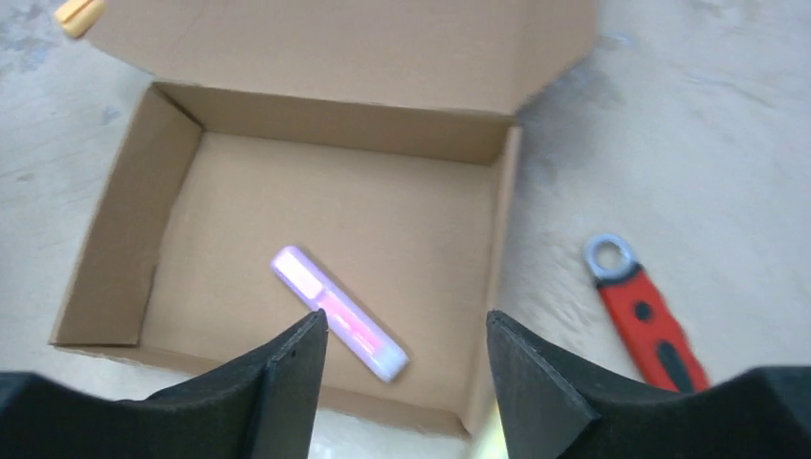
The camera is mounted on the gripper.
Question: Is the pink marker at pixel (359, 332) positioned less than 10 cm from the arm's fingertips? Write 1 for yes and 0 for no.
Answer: 0

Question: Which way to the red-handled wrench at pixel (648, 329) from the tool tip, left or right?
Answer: right

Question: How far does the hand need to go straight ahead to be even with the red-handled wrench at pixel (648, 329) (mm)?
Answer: About 54 mm.

